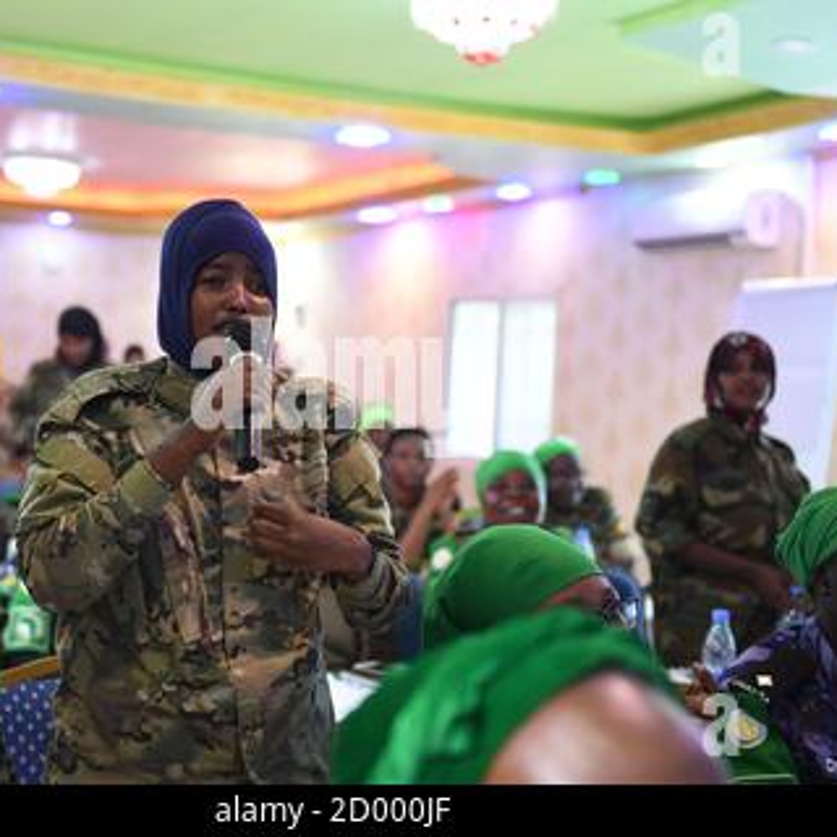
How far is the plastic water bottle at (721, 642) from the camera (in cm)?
370.3
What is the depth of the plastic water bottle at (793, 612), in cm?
379.7
